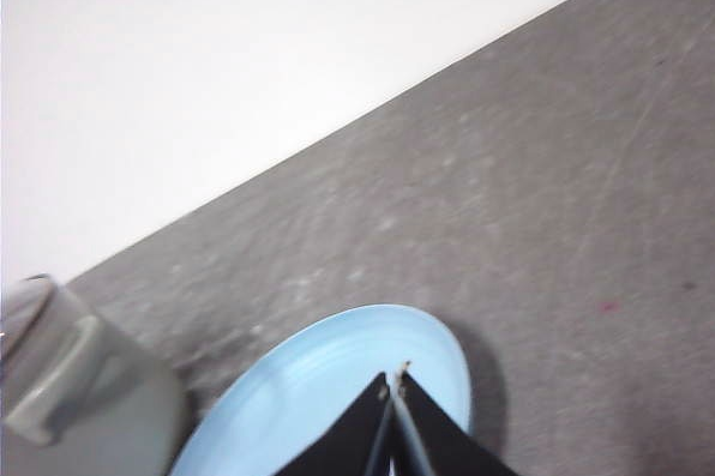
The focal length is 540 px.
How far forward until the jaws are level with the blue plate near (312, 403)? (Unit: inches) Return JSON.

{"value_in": 6.9}

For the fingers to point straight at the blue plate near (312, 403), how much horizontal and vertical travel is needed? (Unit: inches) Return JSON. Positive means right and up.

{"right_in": -2.0, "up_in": -4.9}

